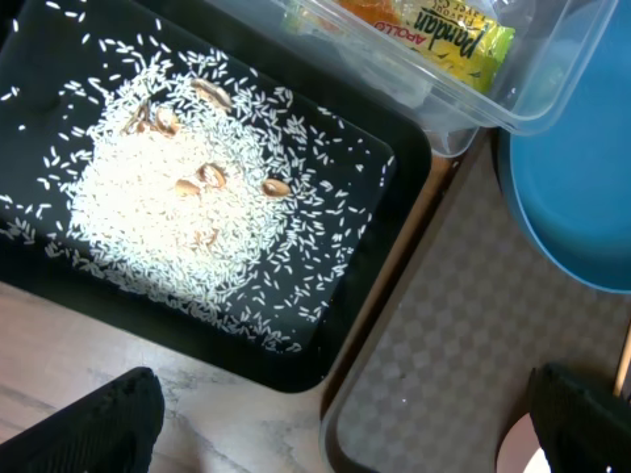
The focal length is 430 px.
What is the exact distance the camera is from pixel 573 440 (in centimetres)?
7.1

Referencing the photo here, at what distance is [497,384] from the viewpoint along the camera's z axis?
33.1 centimetres

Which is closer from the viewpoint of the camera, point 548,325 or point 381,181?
point 381,181

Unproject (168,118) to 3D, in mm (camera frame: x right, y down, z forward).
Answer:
(-93, -75, 279)

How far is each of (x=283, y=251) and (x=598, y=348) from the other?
0.905 ft

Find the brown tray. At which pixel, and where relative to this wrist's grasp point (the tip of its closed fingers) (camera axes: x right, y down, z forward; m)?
(469, 330), offset (0.115, 0.039, 0.228)

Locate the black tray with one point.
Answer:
(380, 270)

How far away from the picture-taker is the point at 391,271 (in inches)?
12.26

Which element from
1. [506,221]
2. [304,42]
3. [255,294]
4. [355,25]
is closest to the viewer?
[355,25]

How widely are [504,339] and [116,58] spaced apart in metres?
0.34

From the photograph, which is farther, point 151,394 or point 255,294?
point 255,294

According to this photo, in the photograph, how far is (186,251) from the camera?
0.944 feet

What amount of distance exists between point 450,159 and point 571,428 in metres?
0.26

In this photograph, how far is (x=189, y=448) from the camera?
1.000ft

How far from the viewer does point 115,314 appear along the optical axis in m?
0.28

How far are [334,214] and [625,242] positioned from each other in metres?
0.23

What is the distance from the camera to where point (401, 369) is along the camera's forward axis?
0.32 metres

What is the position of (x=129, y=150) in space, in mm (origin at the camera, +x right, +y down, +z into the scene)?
(-117, -55, 278)

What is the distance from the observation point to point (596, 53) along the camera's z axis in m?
0.31
